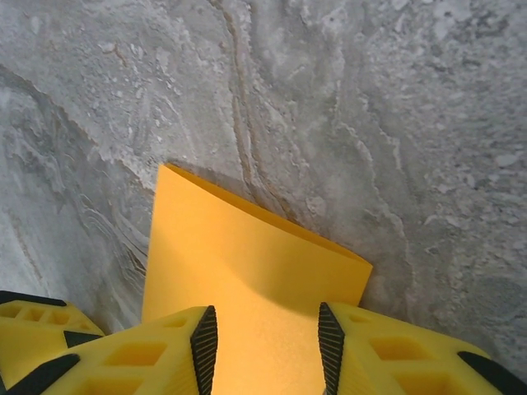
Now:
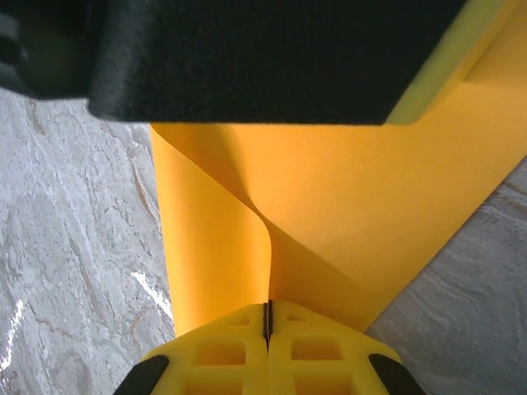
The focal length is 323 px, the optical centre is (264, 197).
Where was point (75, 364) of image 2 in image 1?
out of view
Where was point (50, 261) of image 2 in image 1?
out of view
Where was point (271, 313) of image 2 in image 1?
on the gripper
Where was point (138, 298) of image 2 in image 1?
out of view
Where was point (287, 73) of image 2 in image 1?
moved
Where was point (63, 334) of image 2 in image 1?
out of view
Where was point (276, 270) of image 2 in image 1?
out of view
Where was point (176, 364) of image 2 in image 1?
on the gripper
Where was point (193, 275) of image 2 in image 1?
out of view
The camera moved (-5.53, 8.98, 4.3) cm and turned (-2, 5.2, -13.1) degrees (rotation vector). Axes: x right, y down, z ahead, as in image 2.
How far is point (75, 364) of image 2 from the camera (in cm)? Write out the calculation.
Match in image 1: out of view, so can't triangulate
Estimated depth: about 15.8 cm
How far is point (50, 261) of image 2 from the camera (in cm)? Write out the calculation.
Match in image 1: out of view, so can't triangulate
Estimated depth: about 16.8 cm
